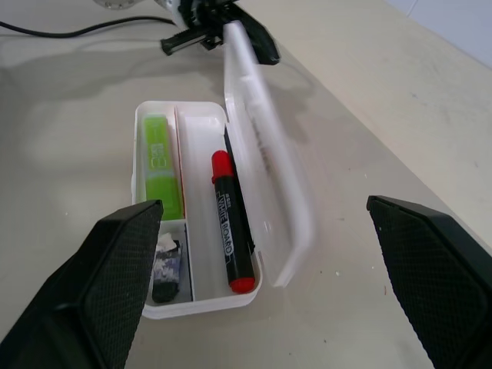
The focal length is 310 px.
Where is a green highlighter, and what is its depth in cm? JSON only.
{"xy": [161, 181], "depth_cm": 24.2}
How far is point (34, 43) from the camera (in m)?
0.353
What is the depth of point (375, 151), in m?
0.345
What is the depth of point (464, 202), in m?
0.315
